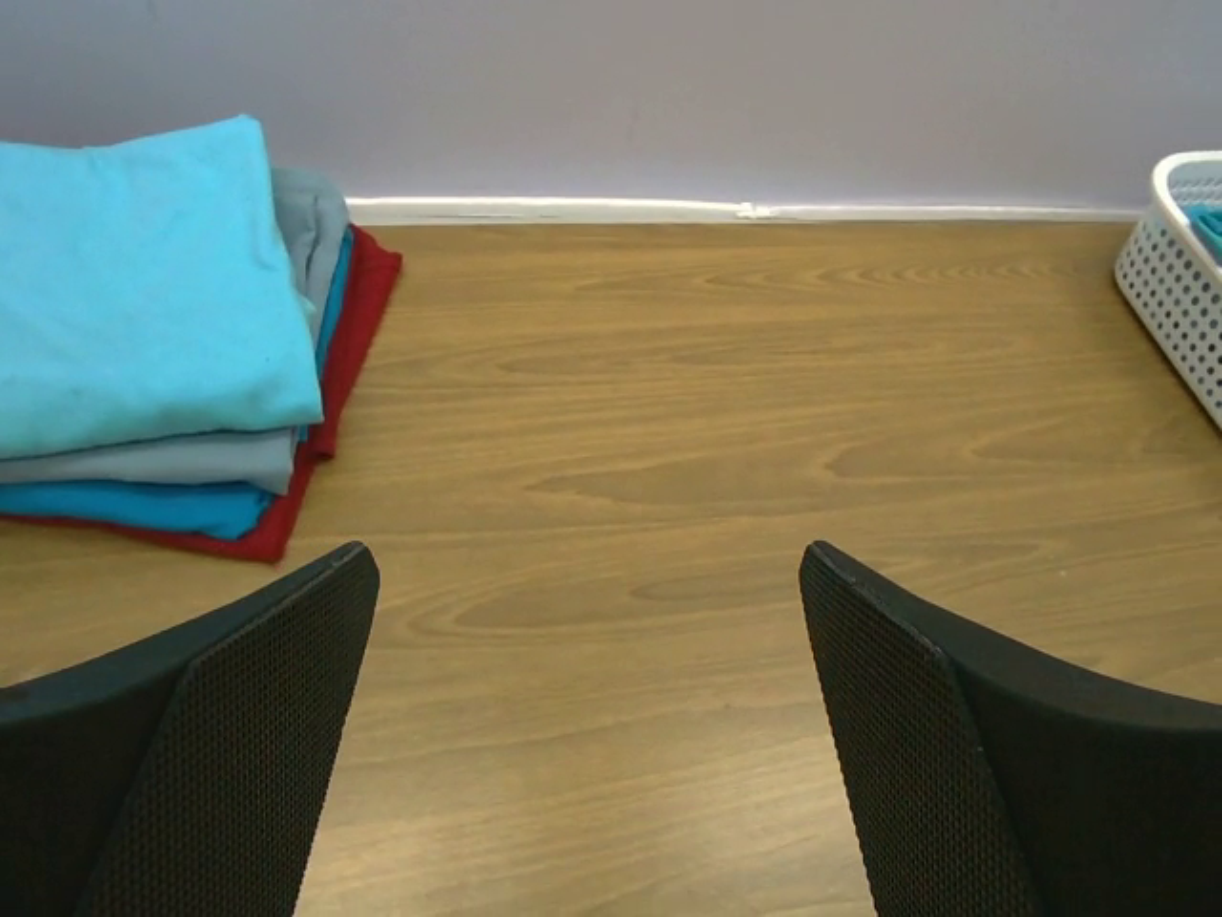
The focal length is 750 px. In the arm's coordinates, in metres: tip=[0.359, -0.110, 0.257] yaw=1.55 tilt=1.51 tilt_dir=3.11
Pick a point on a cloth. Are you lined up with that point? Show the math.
Cloth: at (138, 339)
Where the gripper would land if it went straight down: (530, 814)
Gap right in the picture ≈ -0.208 m
Gap up in the picture ≈ 0.192 m
Picture right, in the arm's axes = (cos(yaw), sin(yaw)) = (cos(1.55), sin(1.55)) = (0.021, 1.000)
Picture up, in the arm's axes = (-sin(yaw), cos(yaw)) = (-1.000, 0.021)
Move = gap right × picture right + gap up × picture up = -0.208 × (0.021, 1.000) + 0.192 × (-1.000, 0.021) = (-0.196, -0.204) m
Target = tip + move = (0.359, -0.110) + (-0.196, -0.204) = (0.163, -0.314) m
Length of the move = √((-0.196)² + (-0.204)²) = 0.283 m
Lined up (within 0.02 m)? 0.283 ≥ 0.02, so no
